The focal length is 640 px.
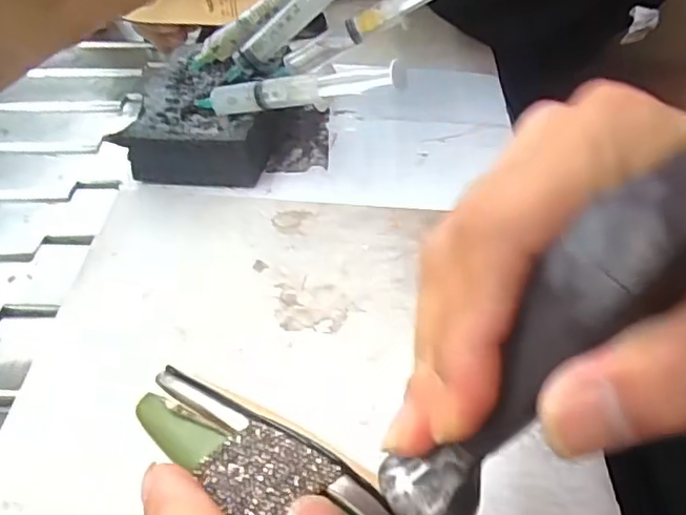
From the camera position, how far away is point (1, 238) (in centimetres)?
45.3

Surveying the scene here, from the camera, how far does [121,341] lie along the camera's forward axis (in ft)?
1.016

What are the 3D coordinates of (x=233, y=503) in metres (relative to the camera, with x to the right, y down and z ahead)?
(-0.029, 0.065, 0.171)

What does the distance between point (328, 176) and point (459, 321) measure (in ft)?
0.877

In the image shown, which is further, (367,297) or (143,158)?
(143,158)

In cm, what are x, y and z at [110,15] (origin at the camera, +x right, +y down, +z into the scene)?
(-12.7, -13.3, 35.7)

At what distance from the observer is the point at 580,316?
132mm

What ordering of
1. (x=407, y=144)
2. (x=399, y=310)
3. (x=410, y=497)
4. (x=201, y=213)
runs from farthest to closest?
1. (x=407, y=144)
2. (x=201, y=213)
3. (x=399, y=310)
4. (x=410, y=497)

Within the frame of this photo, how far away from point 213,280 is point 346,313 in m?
0.076

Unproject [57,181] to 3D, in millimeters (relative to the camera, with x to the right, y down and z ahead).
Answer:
(-218, -58, 502)

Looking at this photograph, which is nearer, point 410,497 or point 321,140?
point 410,497

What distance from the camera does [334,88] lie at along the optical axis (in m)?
0.343

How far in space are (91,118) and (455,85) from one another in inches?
12.72

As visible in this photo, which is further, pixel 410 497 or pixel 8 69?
pixel 8 69

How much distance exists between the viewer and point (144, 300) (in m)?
0.328

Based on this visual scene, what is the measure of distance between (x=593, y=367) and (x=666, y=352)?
0.048 ft

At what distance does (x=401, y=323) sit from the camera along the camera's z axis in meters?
0.309

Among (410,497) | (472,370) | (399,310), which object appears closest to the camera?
(472,370)

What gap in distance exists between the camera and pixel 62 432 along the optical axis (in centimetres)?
27.8

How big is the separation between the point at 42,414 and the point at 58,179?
26.3 centimetres

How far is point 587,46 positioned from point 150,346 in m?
0.419

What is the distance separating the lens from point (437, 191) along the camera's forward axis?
0.387 metres

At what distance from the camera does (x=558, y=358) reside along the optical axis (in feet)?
0.445
